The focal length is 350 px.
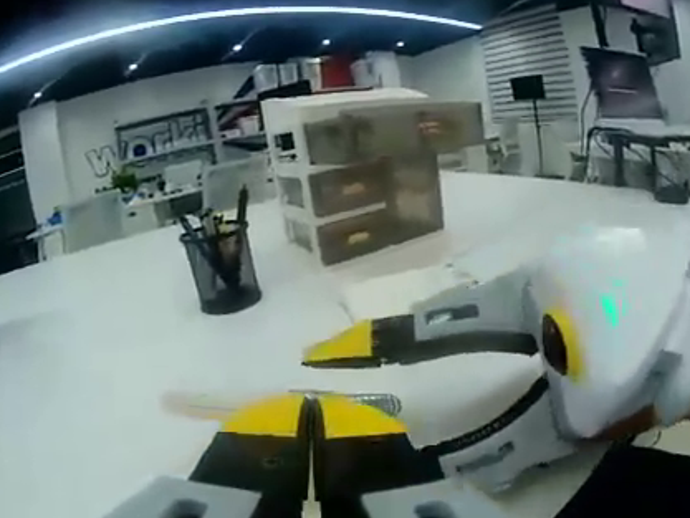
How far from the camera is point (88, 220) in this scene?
1753 mm

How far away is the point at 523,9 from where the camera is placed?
147.43 inches

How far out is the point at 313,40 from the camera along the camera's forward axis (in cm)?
461.1

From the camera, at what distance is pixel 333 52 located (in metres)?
5.103

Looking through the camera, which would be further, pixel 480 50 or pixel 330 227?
pixel 480 50

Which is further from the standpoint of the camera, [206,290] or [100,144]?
[100,144]

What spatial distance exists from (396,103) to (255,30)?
4.672 metres

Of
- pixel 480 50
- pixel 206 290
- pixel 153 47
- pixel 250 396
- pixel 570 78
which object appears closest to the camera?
pixel 250 396

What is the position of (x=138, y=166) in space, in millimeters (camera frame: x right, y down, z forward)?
(-3034, -1328, 4349)

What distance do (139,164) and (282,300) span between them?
511.5 cm

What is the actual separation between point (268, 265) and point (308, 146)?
0.203 metres

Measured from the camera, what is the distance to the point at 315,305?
15.46 inches

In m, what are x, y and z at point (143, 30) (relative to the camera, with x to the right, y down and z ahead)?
(-2.308, -2.634, 2.897)

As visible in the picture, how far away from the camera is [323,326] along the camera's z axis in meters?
0.347

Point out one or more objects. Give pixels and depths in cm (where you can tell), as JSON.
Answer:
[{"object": "black mesh pen cup", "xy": [222, 272]}, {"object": "white desk", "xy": [90, 356], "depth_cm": 31.3}]

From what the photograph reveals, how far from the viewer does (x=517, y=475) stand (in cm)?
14.9

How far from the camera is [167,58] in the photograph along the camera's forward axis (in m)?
3.877

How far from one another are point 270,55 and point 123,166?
2.918 m
